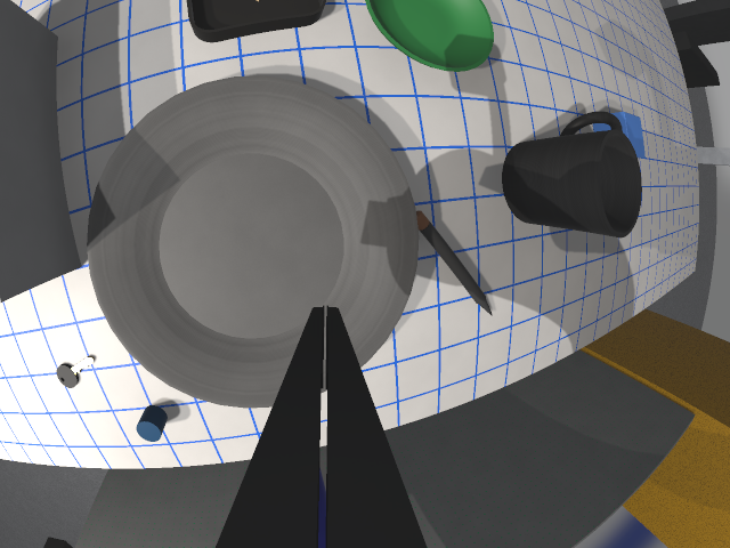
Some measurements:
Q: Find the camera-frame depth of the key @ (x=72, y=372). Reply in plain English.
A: Approximately 16.5 cm.
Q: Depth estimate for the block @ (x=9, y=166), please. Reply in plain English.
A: The depth is 8.6 cm.
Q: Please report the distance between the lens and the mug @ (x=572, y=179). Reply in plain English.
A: I'd say 17.2 cm.
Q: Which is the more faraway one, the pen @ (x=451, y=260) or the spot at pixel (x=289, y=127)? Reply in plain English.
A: The more distant is the pen @ (x=451, y=260).
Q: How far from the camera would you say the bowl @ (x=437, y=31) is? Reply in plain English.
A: The camera is 19.4 cm from the bowl @ (x=437, y=31).
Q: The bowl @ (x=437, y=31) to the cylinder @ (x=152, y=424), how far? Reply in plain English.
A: Roughly 36.0 cm in a straight line.
